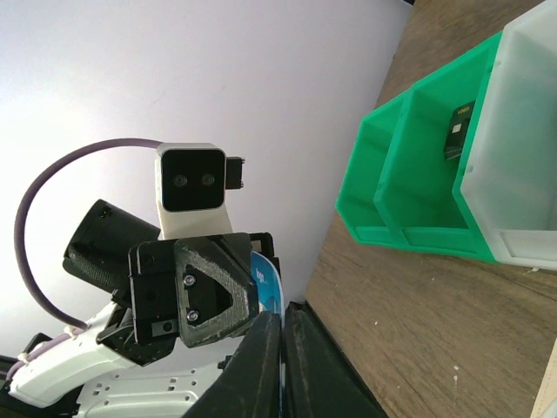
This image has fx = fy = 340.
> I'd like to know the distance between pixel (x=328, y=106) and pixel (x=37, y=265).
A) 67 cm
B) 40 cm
A)
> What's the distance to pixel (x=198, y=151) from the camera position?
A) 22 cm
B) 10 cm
A)
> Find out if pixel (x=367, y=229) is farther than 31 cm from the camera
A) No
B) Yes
B)
